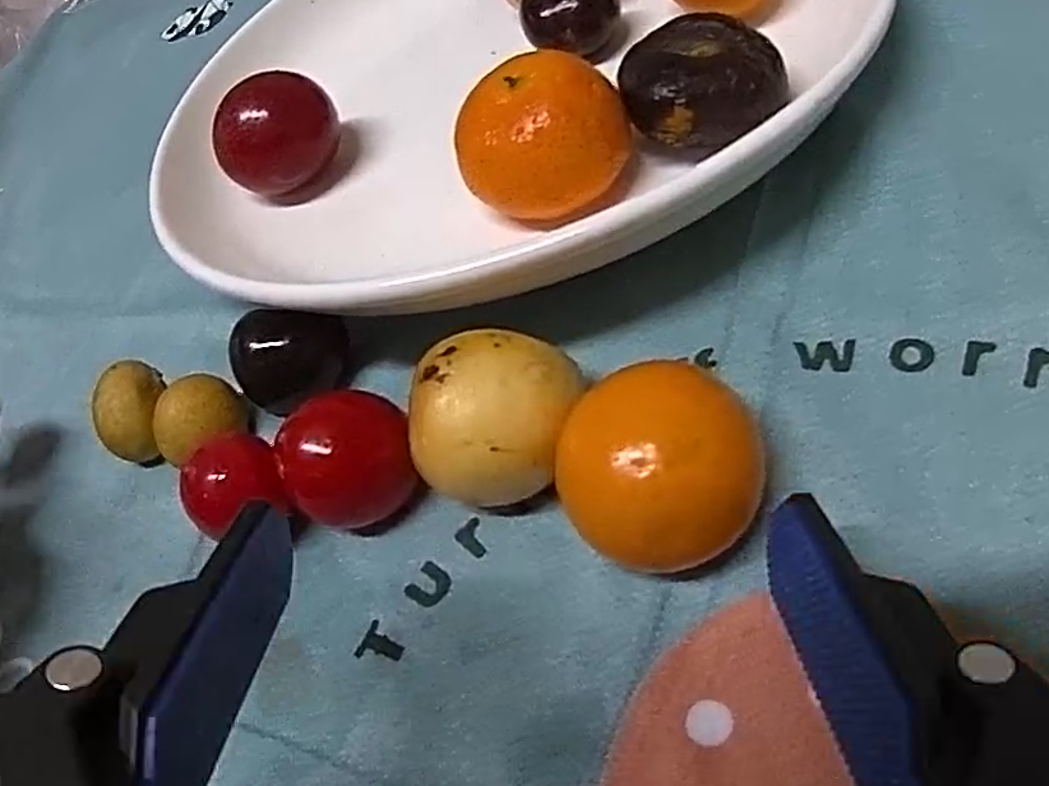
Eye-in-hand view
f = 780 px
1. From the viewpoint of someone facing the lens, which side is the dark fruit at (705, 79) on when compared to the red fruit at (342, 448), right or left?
left
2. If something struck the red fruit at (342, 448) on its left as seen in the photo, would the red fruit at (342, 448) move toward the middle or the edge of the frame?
the middle
